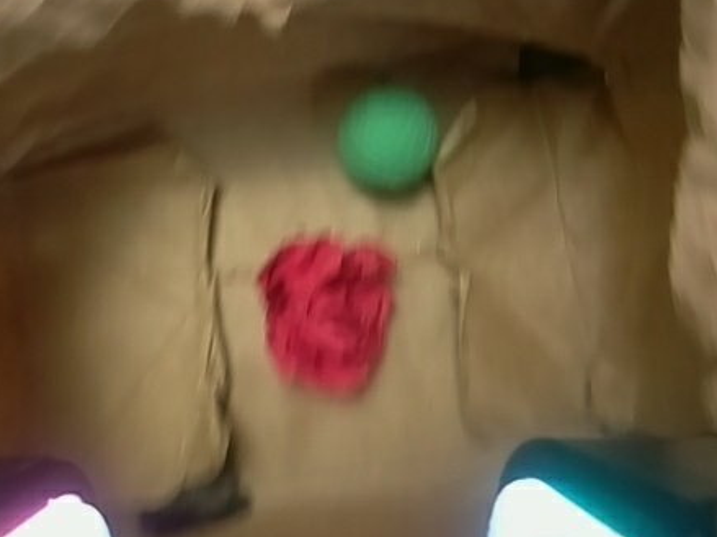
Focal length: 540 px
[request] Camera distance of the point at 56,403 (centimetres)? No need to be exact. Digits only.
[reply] 22
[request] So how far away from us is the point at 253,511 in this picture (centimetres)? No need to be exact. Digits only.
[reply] 22
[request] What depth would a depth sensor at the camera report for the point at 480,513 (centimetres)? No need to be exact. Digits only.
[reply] 23
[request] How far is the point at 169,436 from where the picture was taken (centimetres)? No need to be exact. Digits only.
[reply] 22
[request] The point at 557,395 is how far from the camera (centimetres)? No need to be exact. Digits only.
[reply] 23
